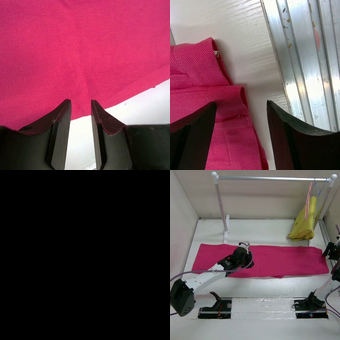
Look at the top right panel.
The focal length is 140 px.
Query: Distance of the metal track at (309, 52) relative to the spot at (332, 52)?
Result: 0.9 inches
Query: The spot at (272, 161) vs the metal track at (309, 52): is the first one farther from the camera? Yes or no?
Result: yes
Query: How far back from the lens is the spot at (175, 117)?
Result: 6.8 inches
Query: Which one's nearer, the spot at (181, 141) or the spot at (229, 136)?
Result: the spot at (181, 141)
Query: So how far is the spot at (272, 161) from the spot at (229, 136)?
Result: 3.7 inches
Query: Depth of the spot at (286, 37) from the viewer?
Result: 6.1 inches
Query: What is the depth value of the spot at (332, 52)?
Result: 6.1 inches
